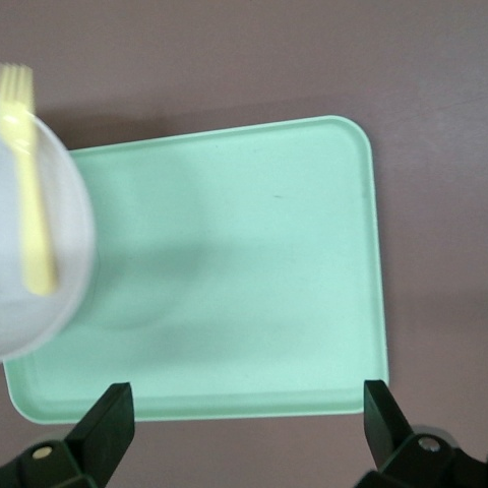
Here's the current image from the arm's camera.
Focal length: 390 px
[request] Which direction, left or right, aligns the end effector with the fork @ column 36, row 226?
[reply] Left.
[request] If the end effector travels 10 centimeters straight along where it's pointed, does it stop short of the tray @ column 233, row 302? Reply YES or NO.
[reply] YES.
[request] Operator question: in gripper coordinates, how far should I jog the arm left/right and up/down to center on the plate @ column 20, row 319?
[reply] Left: 21.0 centimeters, then down: 2.6 centimeters.
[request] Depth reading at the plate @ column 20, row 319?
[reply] Approximately 34.2 centimeters.
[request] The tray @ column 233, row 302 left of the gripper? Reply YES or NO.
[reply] YES.
